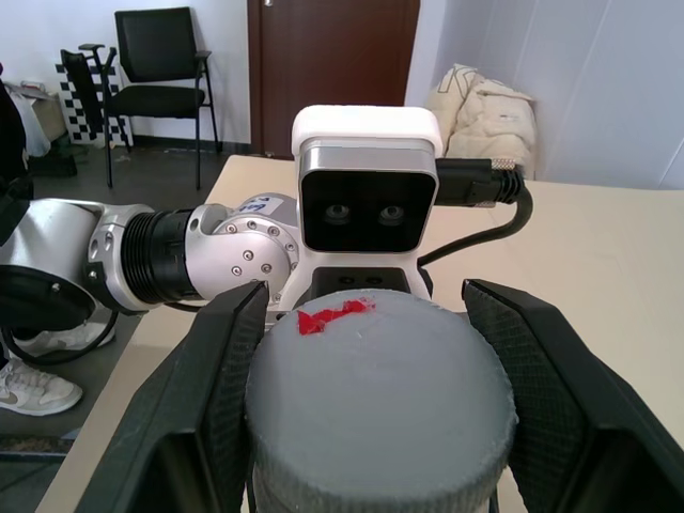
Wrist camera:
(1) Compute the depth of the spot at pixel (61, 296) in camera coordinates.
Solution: 9.3in
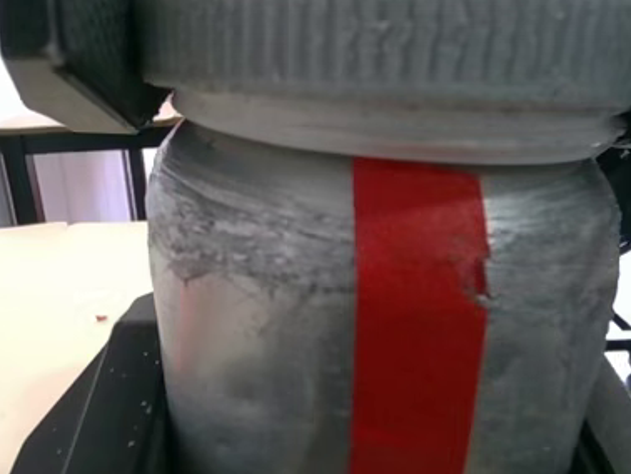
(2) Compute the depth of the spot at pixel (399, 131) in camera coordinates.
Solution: 2.2in
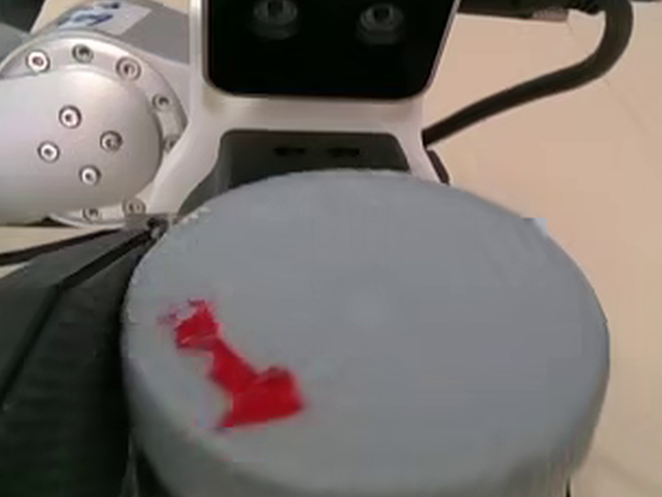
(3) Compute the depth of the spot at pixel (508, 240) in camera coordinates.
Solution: 3.4in
